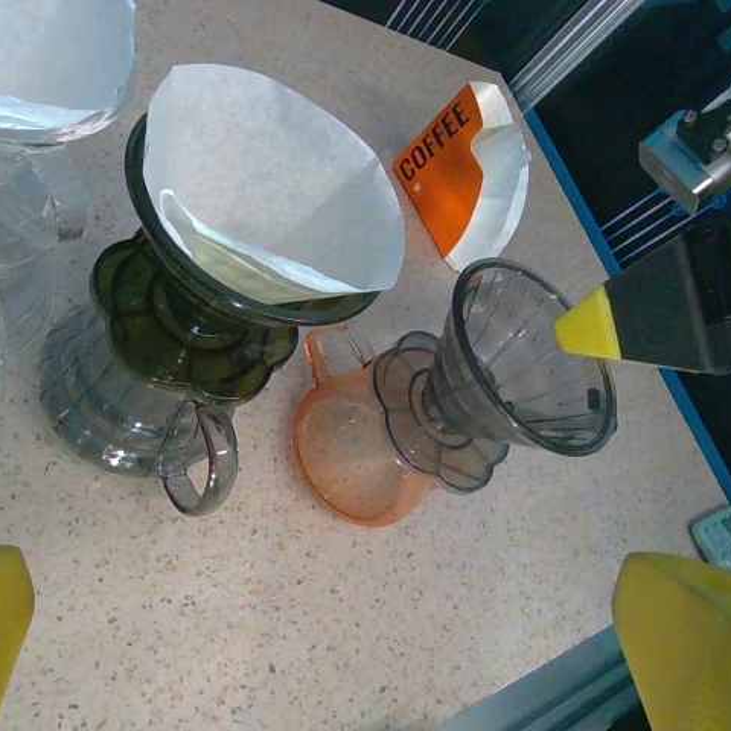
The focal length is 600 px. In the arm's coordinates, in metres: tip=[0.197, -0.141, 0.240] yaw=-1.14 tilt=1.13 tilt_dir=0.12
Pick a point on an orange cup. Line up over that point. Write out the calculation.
Orange cup: at (343, 448)
Where the gripper would land: (40, 677)
Offset right in the picture ≈ 0.159 m
Offset up in the picture ≈ 0.146 m
Picture right, in the arm's axes = (cos(yaw), sin(yaw)) = (cos(-1.14), sin(-1.14)) = (0.418, -0.909)
Picture up, in the arm's axes = (-sin(yaw), cos(yaw)) = (0.909, 0.418)
Move = offset right × picture right + offset up × picture up = 0.159 × (0.418, -0.909) + 0.146 × (0.909, 0.418) = (0.199, -0.084) m
Target = tip + move = (0.197, -0.141) + (0.199, -0.084) = (0.396, -0.225) m
Distance to move = √(0.199² + (-0.084)²) = 0.216 m
Lined up before the move (within 0.02 m)? 0.216 ≥ 0.02, so no
